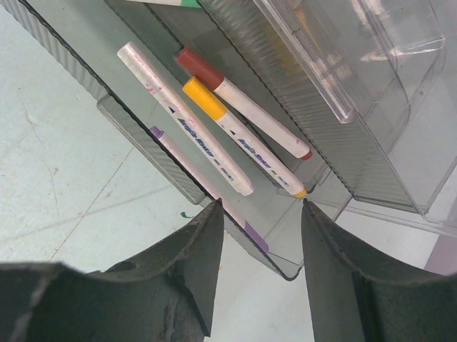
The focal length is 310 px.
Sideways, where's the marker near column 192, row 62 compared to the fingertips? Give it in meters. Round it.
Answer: 0.04 to the left
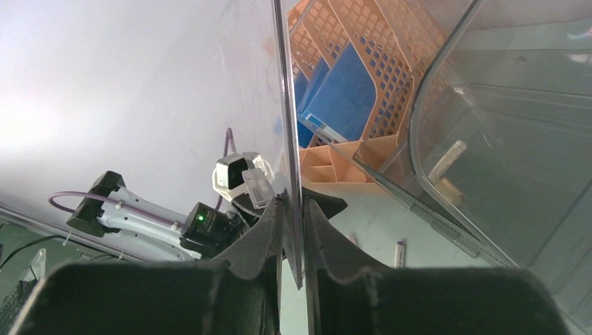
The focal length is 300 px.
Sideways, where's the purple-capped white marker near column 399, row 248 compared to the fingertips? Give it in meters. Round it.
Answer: 0.16 to the right
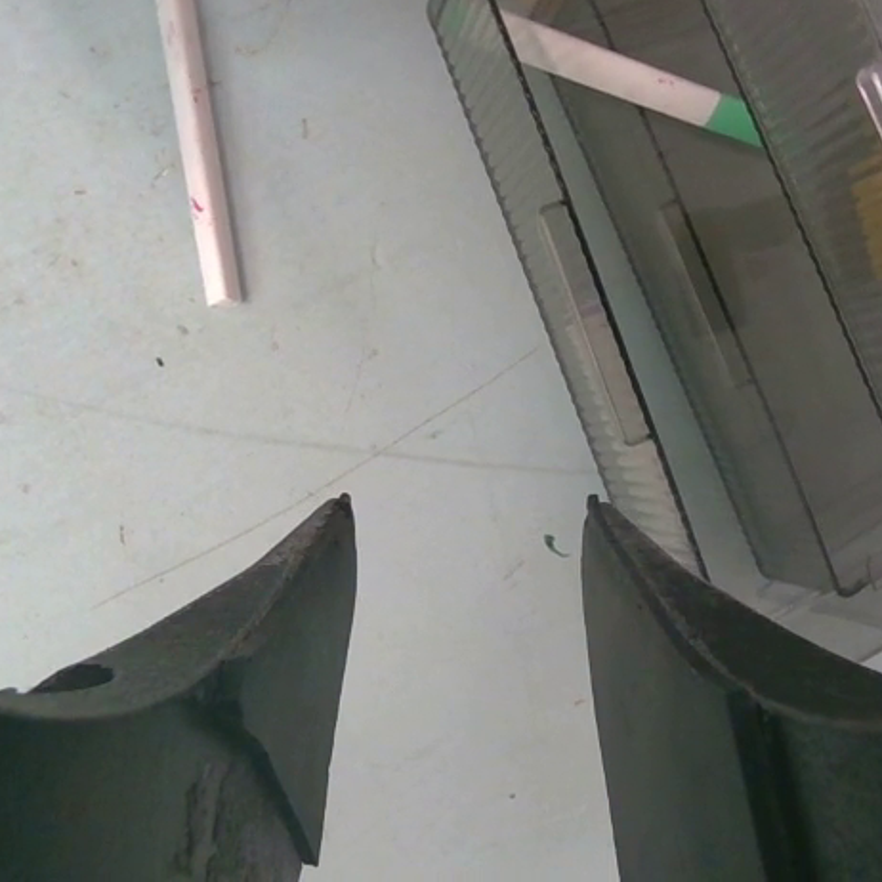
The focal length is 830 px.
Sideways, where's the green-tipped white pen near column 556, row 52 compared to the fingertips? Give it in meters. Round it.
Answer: 0.03 to the right
